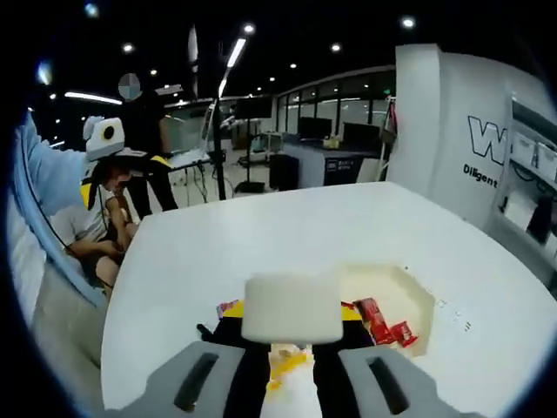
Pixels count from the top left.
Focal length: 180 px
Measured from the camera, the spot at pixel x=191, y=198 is 8.9ft away.
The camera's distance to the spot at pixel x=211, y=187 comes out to 9.8ft.
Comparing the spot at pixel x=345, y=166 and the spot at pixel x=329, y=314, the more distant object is the spot at pixel x=345, y=166.
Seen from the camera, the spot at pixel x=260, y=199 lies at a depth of 2.1ft.
